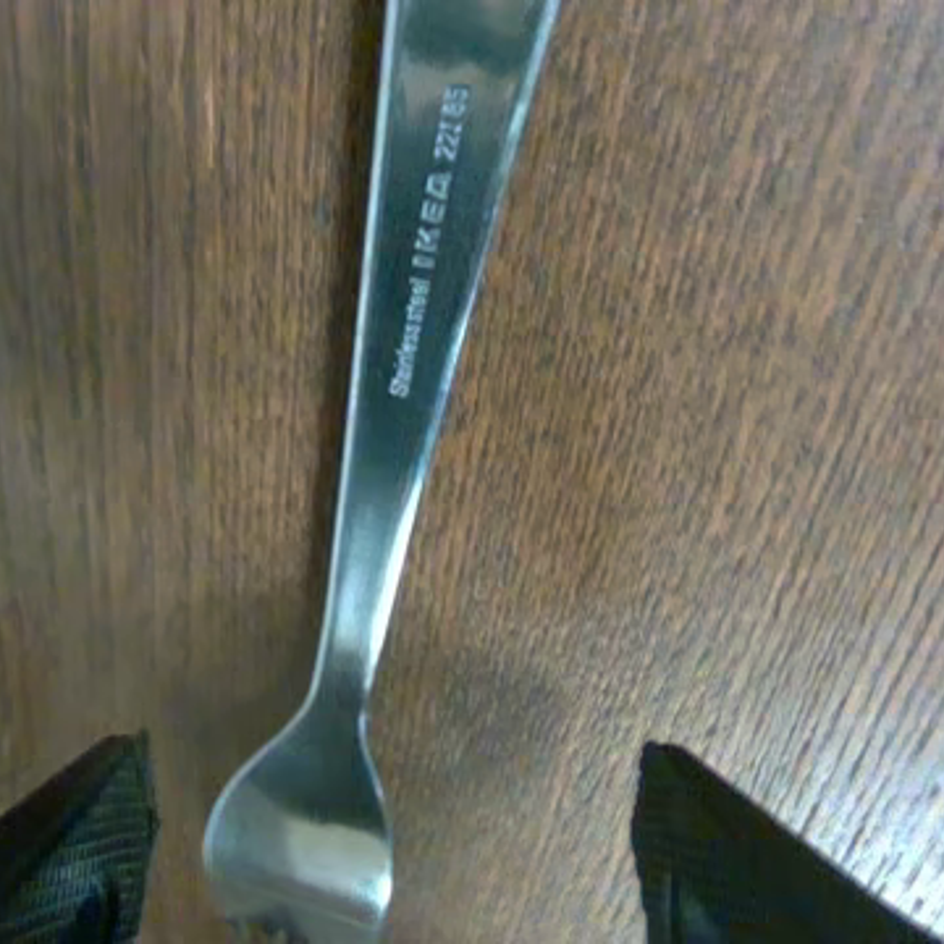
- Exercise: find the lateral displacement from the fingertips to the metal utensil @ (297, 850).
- left by 12 mm
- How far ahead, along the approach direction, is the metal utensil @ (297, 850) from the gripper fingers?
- 12 mm
